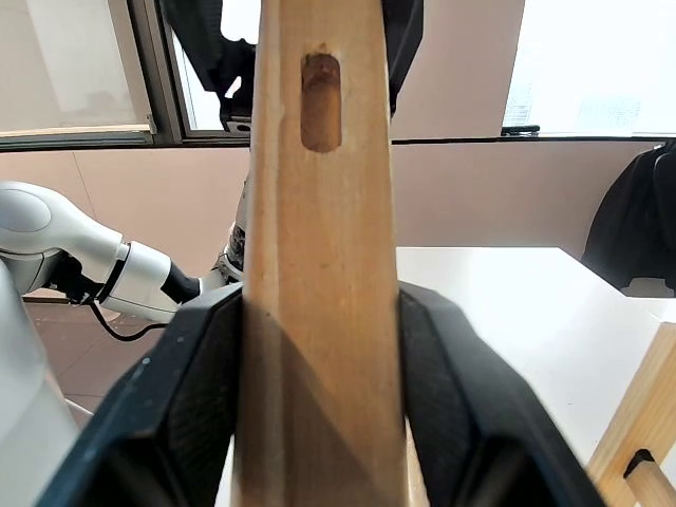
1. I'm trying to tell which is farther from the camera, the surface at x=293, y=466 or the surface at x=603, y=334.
The surface at x=603, y=334, I'd say.
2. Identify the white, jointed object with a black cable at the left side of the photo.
It is a robot arm.
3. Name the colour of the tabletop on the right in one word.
White
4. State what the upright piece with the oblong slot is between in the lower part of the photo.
It is between the two dark jaws of the gripper.
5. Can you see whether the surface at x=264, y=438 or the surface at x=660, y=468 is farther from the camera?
The surface at x=660, y=468 is the more distant one.
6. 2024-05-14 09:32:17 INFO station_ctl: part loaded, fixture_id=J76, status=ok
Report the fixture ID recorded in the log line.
Fixture ID J76
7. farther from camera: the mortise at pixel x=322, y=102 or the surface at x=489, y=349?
The mortise at pixel x=322, y=102, by depth.
